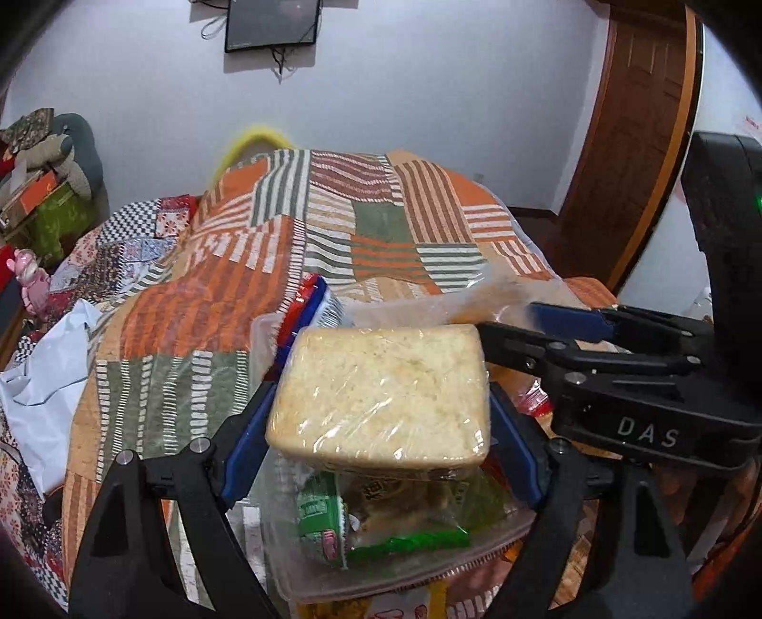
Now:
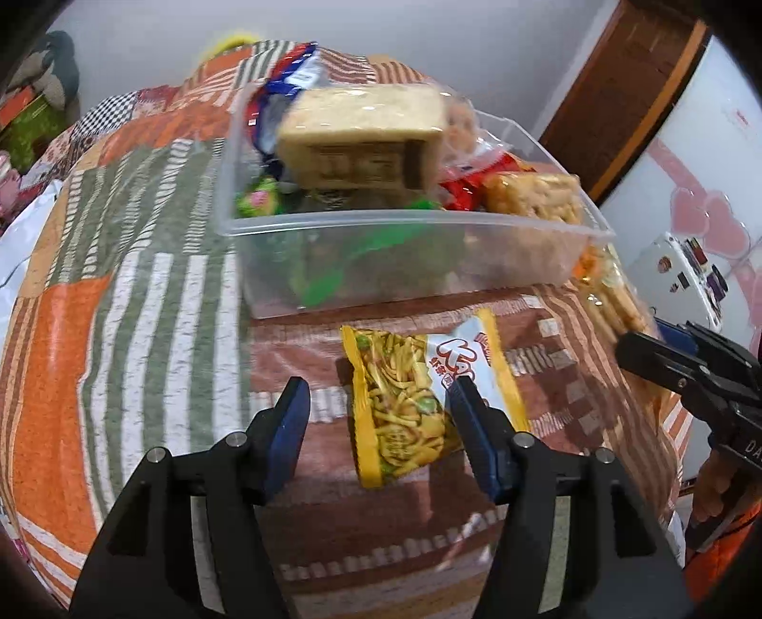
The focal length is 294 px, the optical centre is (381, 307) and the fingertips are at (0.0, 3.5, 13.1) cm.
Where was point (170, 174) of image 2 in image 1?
[199, 398]
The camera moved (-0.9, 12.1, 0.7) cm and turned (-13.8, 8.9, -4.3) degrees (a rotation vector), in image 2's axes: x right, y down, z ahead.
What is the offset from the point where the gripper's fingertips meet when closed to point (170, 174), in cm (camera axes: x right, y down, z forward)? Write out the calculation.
Same point in image 1: (199, 398)
Lens distortion: too large to triangulate
Depth ≈ 16.9 cm
Right of the camera ≈ -16.7 cm
Down from the camera ≈ -10.6 cm
From the fingertips = (right, down, depth) - fingertips = (-16.7, -10.6, 16.9) - (0.0, 3.5, 13.1) = (-16.7, -14.1, 3.8) cm
Would closing now pinch that exact spot? no
